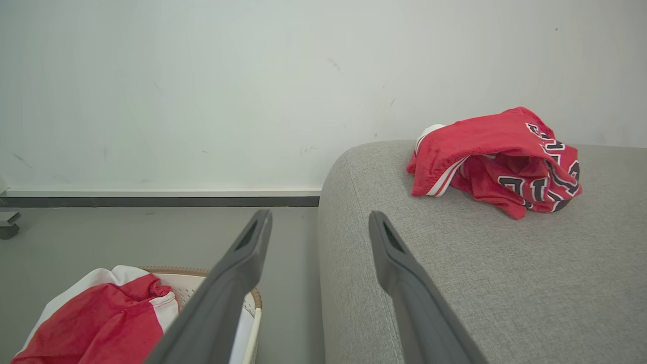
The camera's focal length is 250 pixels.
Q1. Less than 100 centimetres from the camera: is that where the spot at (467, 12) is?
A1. Yes

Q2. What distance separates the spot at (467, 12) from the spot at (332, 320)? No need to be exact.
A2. ~69 centimetres

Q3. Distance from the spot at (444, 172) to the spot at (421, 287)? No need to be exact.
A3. ~23 centimetres

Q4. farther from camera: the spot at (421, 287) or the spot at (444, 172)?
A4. The spot at (444, 172)

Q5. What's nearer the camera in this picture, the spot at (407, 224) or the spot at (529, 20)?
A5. The spot at (407, 224)

